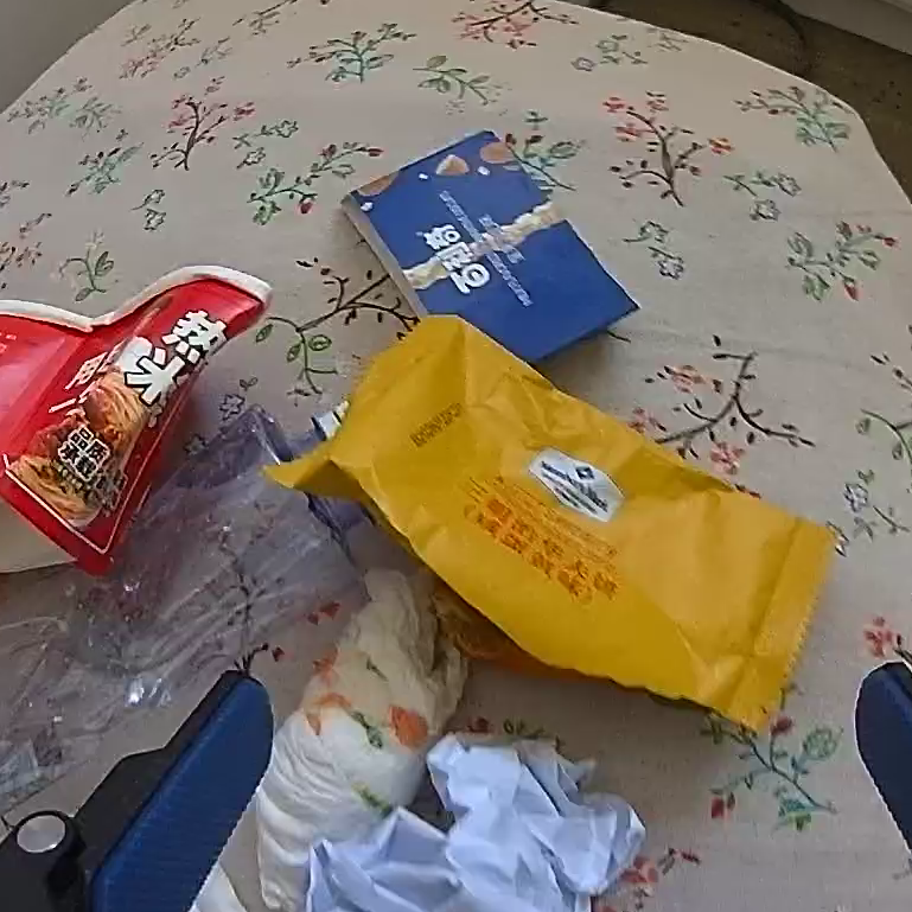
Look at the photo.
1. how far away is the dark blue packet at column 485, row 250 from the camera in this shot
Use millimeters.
I'd say 219 millimeters.
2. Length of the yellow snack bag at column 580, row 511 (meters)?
Roughly 0.125 meters.
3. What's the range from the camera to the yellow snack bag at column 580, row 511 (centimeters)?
It's roughly 18.2 centimeters from the lens.
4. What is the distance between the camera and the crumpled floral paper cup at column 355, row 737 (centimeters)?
15.9 centimeters, roughly.
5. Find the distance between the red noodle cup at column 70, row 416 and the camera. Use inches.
Estimated at 5.7 inches.
